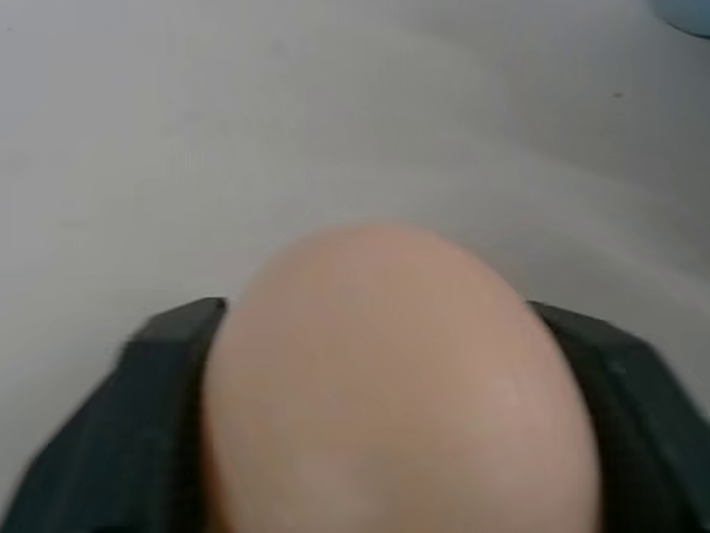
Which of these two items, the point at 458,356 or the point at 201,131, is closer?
the point at 458,356

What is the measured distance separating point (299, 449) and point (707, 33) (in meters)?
0.137

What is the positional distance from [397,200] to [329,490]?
2.95 inches

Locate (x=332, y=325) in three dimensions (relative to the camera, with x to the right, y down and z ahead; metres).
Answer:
(-0.002, 0.006, 0.070)

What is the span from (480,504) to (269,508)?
2.0 cm

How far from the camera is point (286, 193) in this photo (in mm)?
130

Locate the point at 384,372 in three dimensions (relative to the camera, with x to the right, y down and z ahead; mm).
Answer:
(3, 10, 66)

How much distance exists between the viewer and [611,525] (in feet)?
0.216

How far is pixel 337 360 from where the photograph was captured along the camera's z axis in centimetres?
6.8

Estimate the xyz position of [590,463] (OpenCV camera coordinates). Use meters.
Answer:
(0.023, 0.020, 0.068)

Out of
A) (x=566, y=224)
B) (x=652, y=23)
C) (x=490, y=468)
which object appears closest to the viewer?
(x=490, y=468)

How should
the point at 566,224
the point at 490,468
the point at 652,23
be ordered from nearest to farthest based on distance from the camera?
the point at 490,468 → the point at 566,224 → the point at 652,23

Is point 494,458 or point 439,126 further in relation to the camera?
point 439,126

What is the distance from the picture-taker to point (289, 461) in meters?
0.064

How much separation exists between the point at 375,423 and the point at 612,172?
8.9 centimetres

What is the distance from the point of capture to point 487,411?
0.212ft

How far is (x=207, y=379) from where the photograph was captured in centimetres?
7.4

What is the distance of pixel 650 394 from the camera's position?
68 mm

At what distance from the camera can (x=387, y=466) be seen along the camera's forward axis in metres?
0.062

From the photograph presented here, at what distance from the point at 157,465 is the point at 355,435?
0.018 m

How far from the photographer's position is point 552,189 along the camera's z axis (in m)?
0.129

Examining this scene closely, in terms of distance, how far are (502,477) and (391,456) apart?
10mm

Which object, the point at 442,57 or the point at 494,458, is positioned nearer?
the point at 494,458
